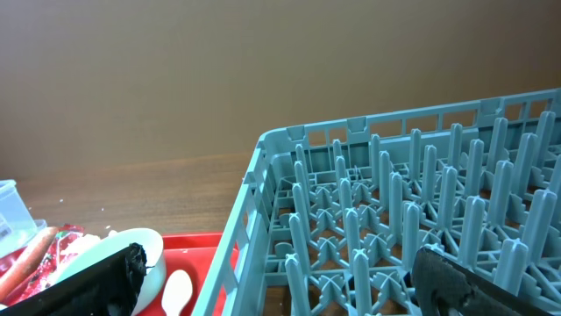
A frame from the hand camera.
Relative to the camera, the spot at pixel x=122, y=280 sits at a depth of 0.082 metres.
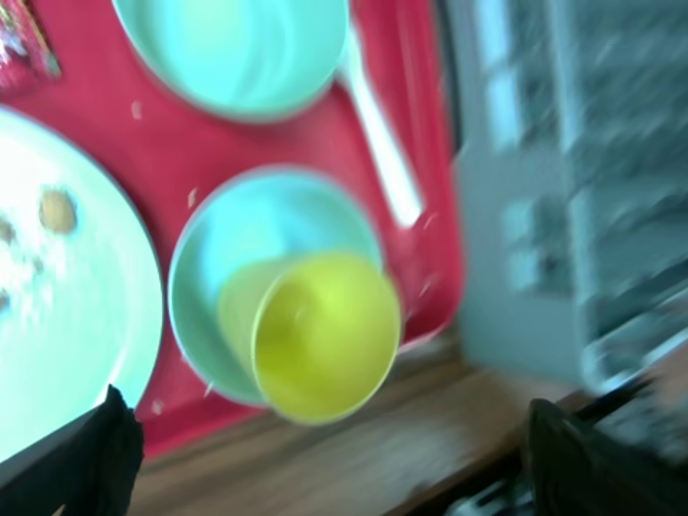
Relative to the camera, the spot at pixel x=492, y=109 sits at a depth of 0.302 metres.
